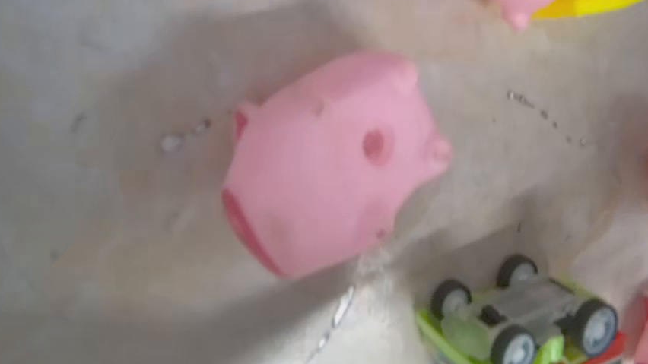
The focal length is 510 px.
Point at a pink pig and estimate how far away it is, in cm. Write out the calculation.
Location: (338, 148)
Edge pixels: (226, 214), (431, 116)
Size in the image = √((431 − 226)² + (214 − 116)²) = 227 px
True size ≈ 4.0 cm
Depth = focal length × true size ÷ size in the image = 510 × 4.0 ÷ 227 = 9.0 cm
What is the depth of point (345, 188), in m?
0.086
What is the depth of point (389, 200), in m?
0.092
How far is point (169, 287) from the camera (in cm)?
9.8
